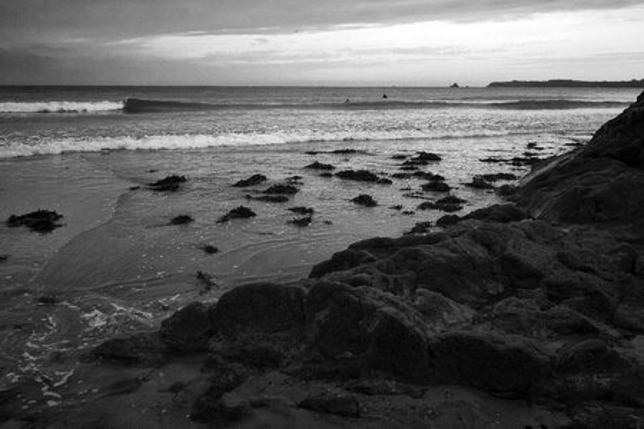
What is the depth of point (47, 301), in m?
6.904
